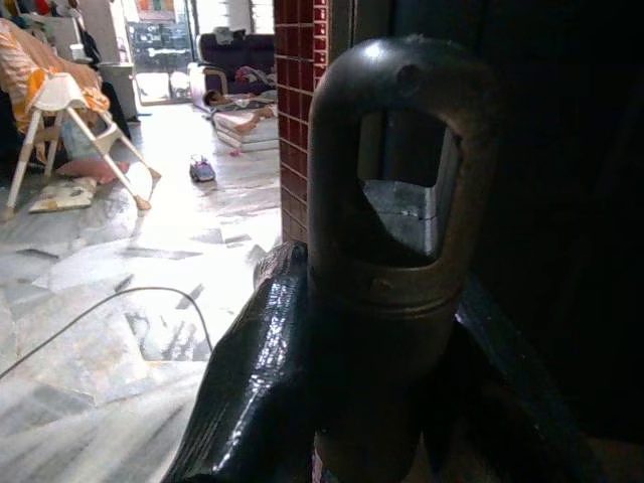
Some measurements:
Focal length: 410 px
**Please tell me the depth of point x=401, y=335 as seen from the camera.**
6.0 centimetres, roughly.

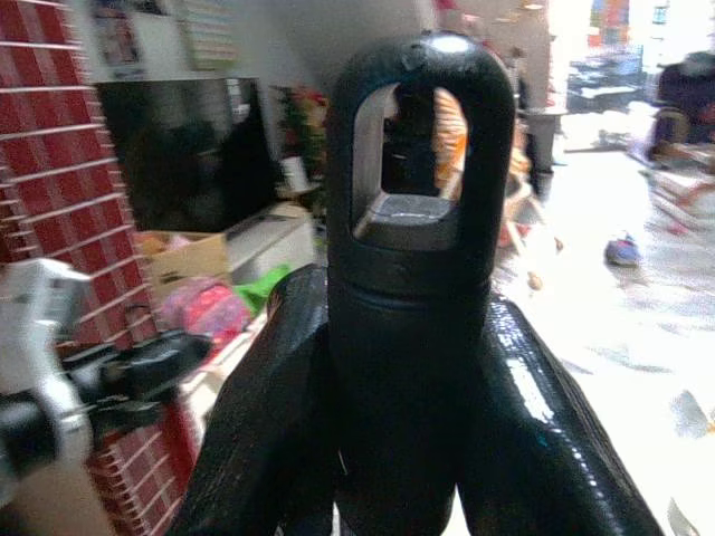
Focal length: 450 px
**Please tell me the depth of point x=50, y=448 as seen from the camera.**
24.6 centimetres, roughly.

